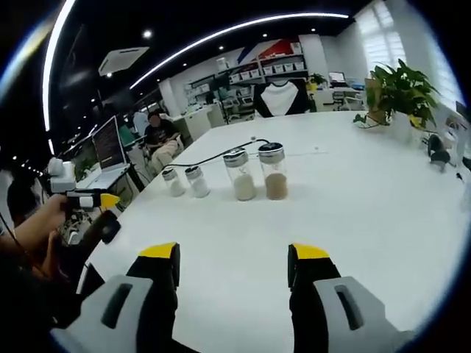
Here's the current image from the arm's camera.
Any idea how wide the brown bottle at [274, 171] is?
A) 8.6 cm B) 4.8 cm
B
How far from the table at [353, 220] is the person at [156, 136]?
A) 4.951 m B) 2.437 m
B
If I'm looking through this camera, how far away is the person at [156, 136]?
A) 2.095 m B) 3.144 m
A
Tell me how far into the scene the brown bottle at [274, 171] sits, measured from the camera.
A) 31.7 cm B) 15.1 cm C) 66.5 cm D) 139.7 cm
A
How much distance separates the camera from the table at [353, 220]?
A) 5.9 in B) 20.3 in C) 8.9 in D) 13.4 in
C
